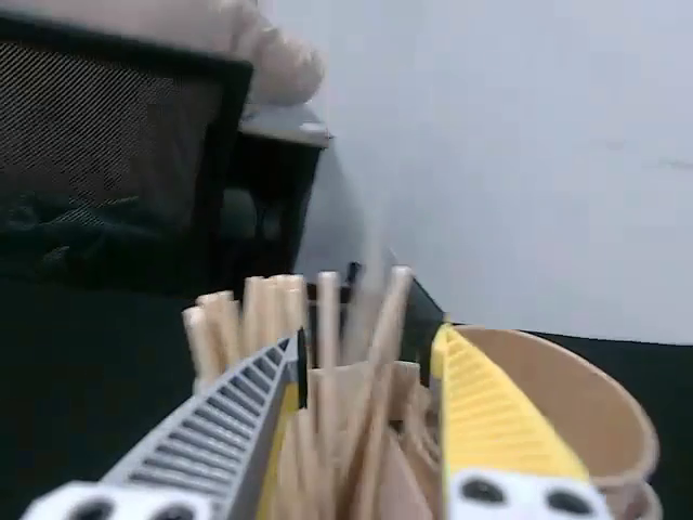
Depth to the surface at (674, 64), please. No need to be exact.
That's 75cm.

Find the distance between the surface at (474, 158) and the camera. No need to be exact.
124cm, roughly.

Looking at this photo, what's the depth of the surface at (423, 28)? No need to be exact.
The camera is 158cm from the surface at (423, 28).

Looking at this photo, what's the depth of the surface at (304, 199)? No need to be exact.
Its depth is about 173cm.

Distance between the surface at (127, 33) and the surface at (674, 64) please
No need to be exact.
I'd say 78cm.

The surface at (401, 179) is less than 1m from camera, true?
no

